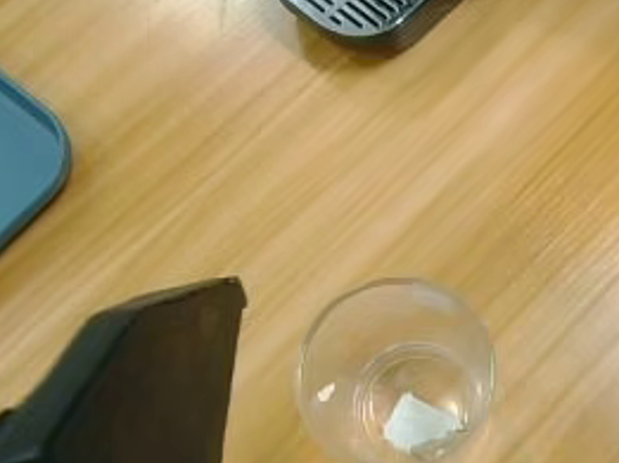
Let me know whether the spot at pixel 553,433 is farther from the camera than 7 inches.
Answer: Yes
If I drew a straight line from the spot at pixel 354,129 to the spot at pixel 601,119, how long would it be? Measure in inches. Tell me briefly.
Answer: Approximately 5.2 inches.
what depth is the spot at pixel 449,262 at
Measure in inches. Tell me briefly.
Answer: About 13.8 inches.
